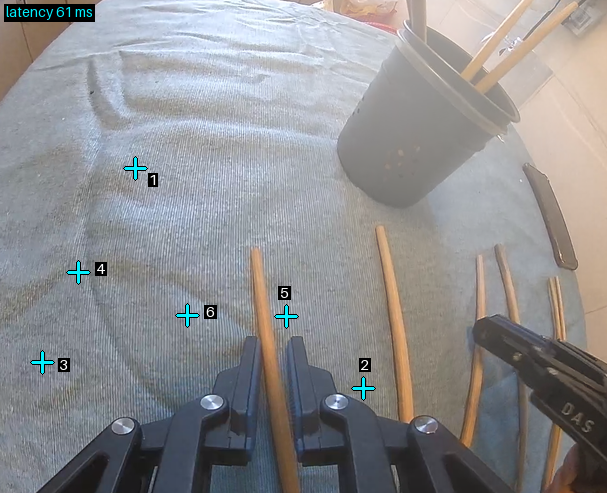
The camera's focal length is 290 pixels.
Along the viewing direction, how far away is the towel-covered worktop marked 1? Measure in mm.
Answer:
approximately 139 millimetres
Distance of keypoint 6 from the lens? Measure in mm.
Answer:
approximately 119 millimetres
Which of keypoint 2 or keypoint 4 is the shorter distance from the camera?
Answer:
keypoint 4
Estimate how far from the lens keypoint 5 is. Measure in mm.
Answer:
approximately 134 millimetres
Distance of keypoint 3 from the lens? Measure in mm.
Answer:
approximately 84 millimetres
